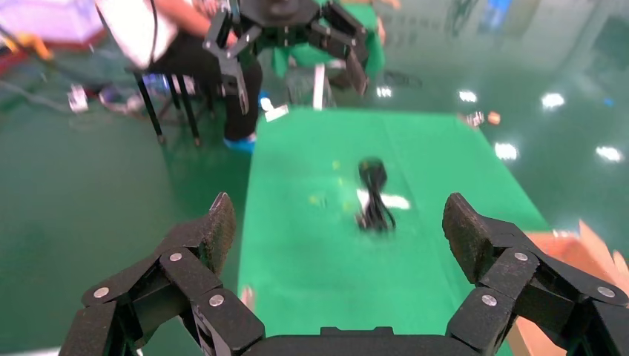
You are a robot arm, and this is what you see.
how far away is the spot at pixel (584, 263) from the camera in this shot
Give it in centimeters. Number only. 55.3
